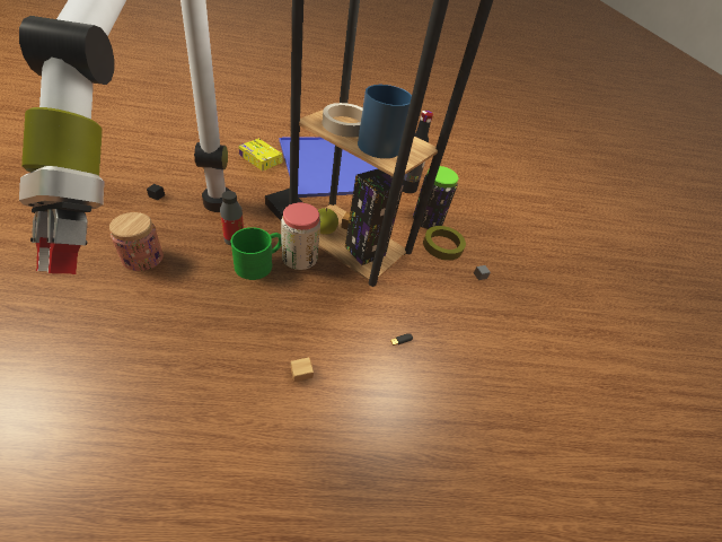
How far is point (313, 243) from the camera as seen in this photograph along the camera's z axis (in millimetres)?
847

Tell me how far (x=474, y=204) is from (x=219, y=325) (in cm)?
79.7

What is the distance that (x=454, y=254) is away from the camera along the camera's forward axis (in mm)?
978

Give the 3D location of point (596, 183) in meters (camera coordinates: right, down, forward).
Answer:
(0.819, -0.304, 1.372)

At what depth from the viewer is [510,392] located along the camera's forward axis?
756 mm

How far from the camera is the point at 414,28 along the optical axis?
237.4 centimetres

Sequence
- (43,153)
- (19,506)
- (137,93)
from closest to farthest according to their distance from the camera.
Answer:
(43,153) < (19,506) < (137,93)

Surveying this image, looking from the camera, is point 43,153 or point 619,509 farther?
point 619,509

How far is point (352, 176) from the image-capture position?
1.181 metres

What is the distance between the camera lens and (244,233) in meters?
0.854

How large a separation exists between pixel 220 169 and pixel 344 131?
1.140ft

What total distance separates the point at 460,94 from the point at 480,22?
11.2 centimetres

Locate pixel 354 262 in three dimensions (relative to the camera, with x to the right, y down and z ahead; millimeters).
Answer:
(-15, -20, 929)

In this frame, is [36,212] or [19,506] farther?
[19,506]

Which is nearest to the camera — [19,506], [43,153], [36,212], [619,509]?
[43,153]

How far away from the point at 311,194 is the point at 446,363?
0.581 metres

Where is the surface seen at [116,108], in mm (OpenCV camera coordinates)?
(-783, -519, 1262)

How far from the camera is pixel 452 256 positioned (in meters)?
0.983

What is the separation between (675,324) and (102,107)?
1.735m

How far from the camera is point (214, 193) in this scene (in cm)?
96.3

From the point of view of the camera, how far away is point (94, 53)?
0.403 meters

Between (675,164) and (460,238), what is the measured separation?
3.907ft

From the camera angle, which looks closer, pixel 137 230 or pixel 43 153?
pixel 43 153
